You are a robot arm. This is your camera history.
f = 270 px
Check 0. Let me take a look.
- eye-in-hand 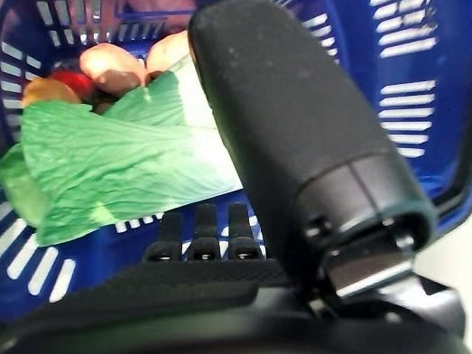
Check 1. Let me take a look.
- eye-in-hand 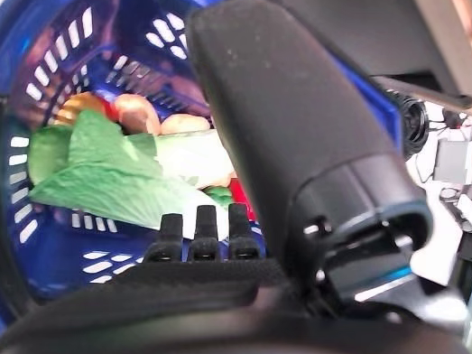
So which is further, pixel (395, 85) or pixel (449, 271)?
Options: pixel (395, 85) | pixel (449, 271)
pixel (449, 271)
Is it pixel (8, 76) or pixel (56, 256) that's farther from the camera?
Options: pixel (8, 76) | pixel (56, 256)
pixel (56, 256)
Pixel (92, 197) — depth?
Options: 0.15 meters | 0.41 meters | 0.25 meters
0.25 meters
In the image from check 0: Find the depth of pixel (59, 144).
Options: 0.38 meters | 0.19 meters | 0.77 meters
0.19 meters
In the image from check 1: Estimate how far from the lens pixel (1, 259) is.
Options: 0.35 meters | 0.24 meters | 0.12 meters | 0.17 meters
0.17 meters
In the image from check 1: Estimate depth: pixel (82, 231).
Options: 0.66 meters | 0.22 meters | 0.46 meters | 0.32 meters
0.32 meters
